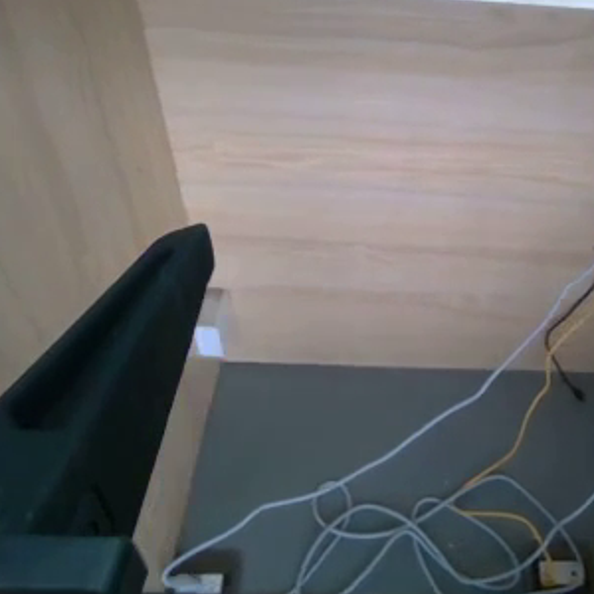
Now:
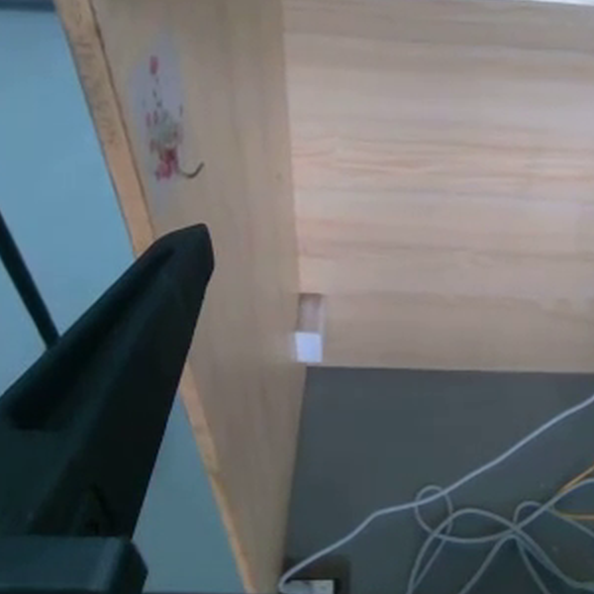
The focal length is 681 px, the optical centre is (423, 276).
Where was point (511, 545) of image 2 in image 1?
[406, 541]
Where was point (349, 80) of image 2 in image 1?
[215, 72]
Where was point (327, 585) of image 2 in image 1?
[216, 579]
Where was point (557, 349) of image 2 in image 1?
[470, 346]
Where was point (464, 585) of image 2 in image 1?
[353, 580]
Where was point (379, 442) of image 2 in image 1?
[285, 436]
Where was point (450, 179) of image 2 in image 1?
[333, 172]
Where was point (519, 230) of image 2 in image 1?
[411, 225]
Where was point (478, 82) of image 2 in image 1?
[344, 74]
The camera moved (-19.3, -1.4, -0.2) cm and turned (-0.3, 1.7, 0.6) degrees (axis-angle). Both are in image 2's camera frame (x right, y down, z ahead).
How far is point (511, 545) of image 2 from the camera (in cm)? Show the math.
In image 1: (406, 541)
Lens distortion: small
Corrected for the turn = (406, 541) rotated by (0.3, -1.7, -0.6) degrees = (389, 537)
Shift in x = 389 - 511 = -122 px
Pixels from centre = 389 - 423 = -34 px
Depth = (focal length · move right - pixels from centre · move ahead) / shift = (681 · (-19.3) - (-34) · (-0.2)) / (-122) = (-13143.3 - 6.8) / (-122) = -13150.1 / (-122) = 107.8 cm
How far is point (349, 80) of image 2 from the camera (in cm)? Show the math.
In image 1: (215, 72)
Lens distortion: small
Corrected for the turn = (215, 72) rotated by (0.3, -1.7, -0.6) degrees = (190, 68)
Shift in x = 190 - 349 = -159 px
Pixels from centre = 190 - 423 = -233 px
Depth = (focal length · move right - pixels from centre · move ahead) / shift = (681 · (-19.3) - (-233) · (-0.2)) / (-159) = (-13143.3 - 46.6) / (-159) = -13189.9 / (-159) = 83.0 cm
